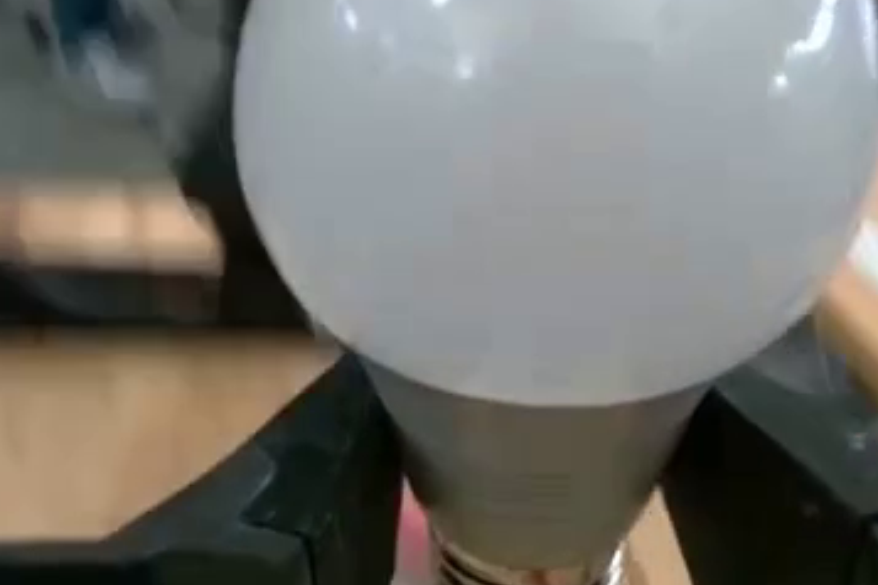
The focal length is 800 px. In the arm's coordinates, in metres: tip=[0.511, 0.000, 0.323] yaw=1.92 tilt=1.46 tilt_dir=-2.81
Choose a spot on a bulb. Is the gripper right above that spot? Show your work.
Bulb: pixel (559, 84)
Where the gripper would land: below the image
Offset right in the image ≈ -0.012 m
Offset up in the image ≈ -0.033 m, after correcting for the viewing angle (in raw pixels, the point is above the landing spot)
Image right, in the arm's axes = (cos(yaw), sin(yaw)) = (cos(1.92), sin(1.92)) = (-0.342, 0.940)
Image up, in the arm's axes = (-sin(yaw), cos(yaw)) = (-0.940, -0.342)
Move = offset right * image right + offset up * image up = -0.012 * (-0.342, 0.940) + (-0.033) * (-0.940, -0.342) = (0.035, 0.000) m
Target = tip + move = (0.511, 0.000) + (0.035, 0.000) = (0.546, 0.000) m
Length of the move = sqrt(0.035^2 + 0.000^2) = 0.035 m
Lined up (within 0.02 m)? 0.035 >= 0.02, so no
